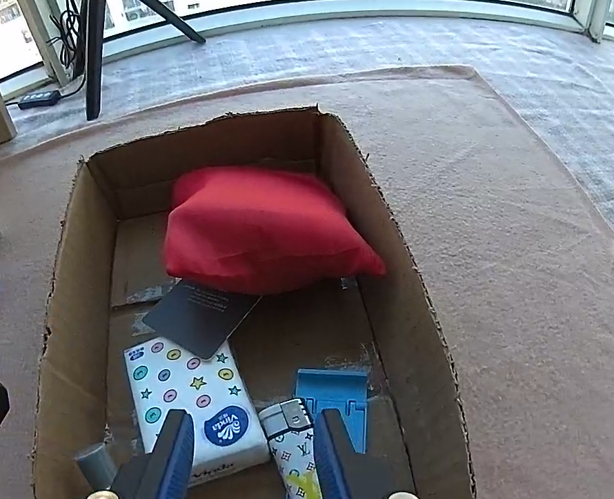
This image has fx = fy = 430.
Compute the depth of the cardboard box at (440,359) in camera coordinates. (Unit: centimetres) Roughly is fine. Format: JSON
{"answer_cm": 16}
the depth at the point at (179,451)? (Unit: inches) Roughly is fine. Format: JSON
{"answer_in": 4}
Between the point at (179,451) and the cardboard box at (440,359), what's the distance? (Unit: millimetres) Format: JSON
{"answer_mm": 111}
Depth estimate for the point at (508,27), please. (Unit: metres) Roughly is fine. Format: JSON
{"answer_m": 0.57}
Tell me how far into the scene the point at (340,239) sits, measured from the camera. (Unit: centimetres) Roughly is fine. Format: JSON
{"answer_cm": 20}
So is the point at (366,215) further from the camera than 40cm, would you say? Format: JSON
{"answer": false}
